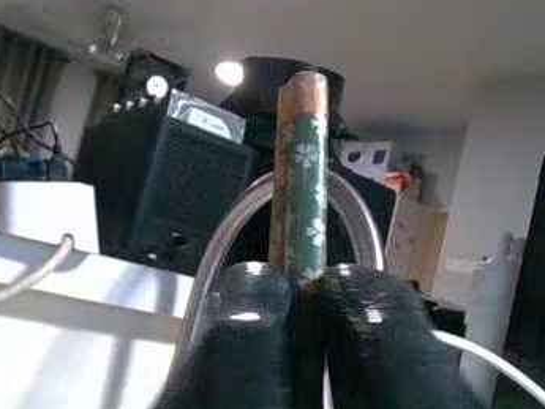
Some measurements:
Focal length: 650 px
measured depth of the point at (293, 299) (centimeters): 10
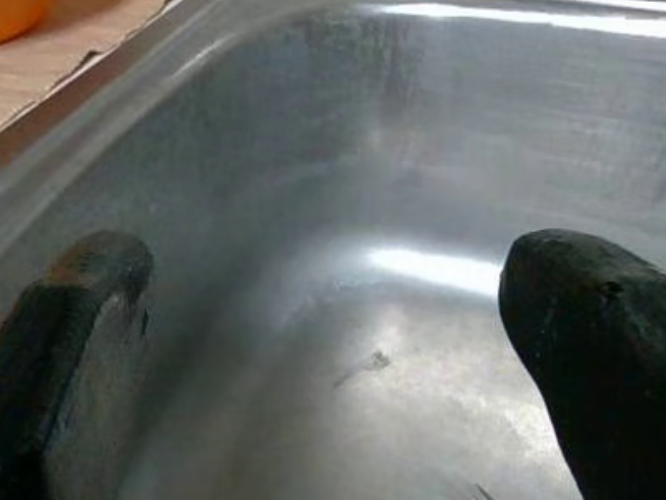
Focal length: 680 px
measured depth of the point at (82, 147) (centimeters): 23
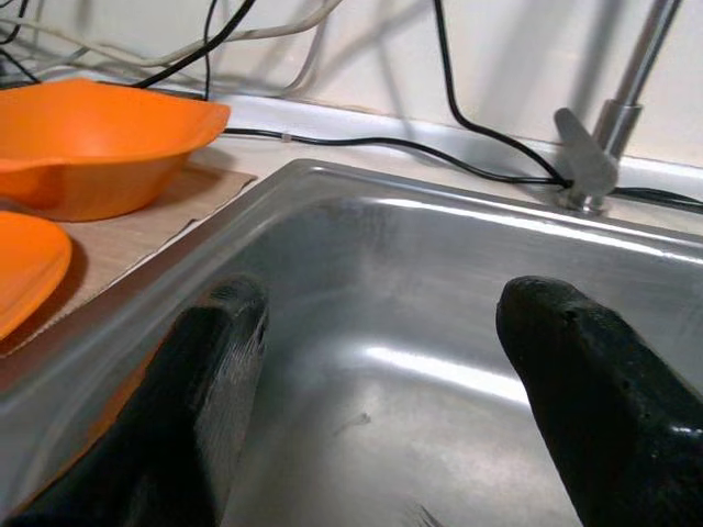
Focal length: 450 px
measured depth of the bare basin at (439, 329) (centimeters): 42
